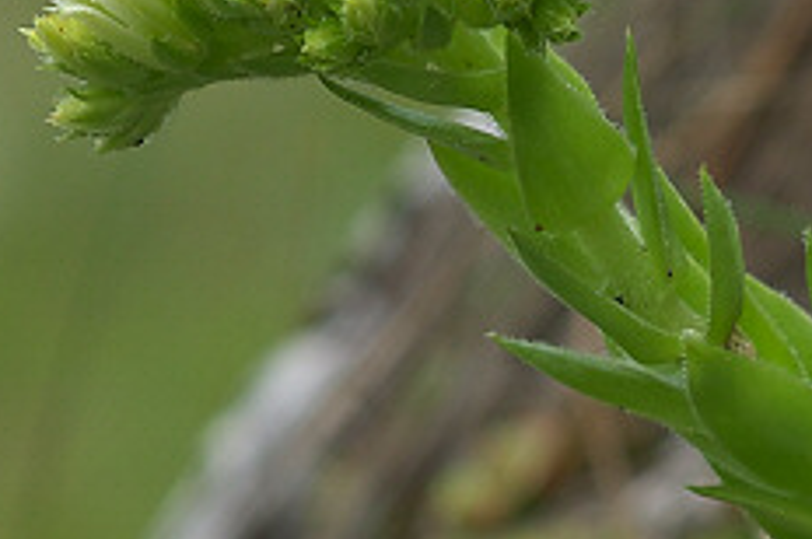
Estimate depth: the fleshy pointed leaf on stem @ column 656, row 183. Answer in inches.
~11.3 inches

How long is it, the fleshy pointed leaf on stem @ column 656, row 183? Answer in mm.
~20 millimetres

